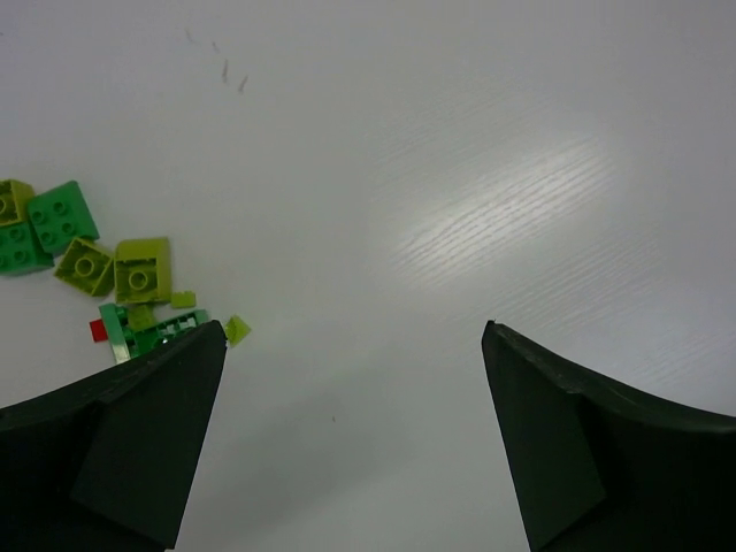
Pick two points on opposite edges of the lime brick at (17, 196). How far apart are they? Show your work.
Real size ≈ 2.9 cm
Edges: (17, 181), (17, 222)
Apparent size = 222 − 181 = 41 px
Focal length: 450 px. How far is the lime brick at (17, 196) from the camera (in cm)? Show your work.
Depth = focal length × real size ÷ apparent size = 450 × 2.9 ÷ 41 = 31.8 cm
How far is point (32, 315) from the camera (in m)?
0.331
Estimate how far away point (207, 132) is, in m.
0.338
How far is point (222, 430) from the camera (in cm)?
32.7
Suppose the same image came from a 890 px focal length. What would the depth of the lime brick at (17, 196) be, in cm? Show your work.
Depth = focal length × real size ÷ apparent size = 890 × 2.9 ÷ 41 = 63.0 cm
